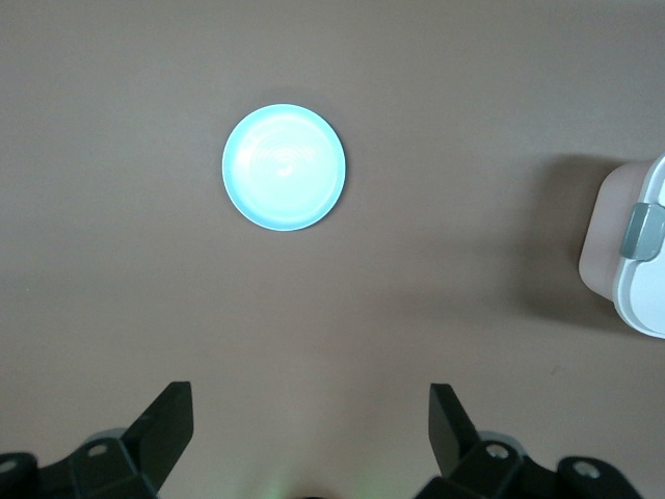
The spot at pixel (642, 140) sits 58.2 centimetres from the camera.
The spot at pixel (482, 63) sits 57.6 centimetres from the camera.
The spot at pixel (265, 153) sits 60.6 centimetres from the camera.
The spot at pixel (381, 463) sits 69.2 centimetres from the camera.
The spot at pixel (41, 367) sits 69.2 centimetres from the camera.
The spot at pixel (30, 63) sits 60.7 centimetres from the camera.
